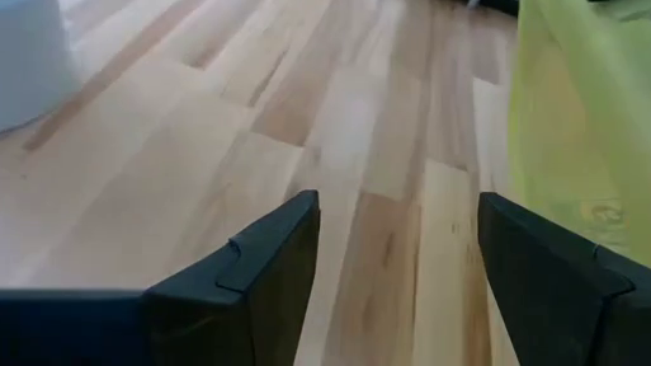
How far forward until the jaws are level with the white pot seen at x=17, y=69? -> About 11.0 cm, forward only.
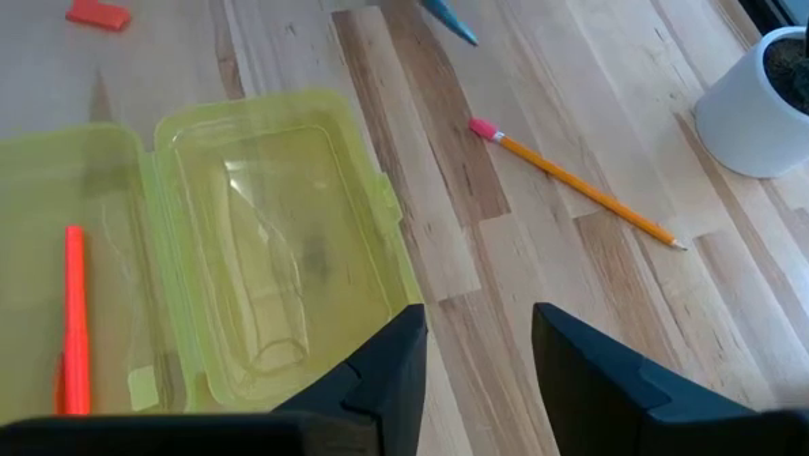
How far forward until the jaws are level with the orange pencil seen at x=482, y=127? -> About 28.6 cm, forward only.
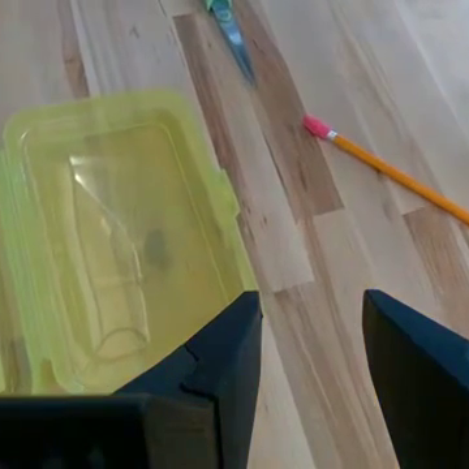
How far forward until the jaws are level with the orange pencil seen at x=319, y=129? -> About 28.5 cm, forward only.
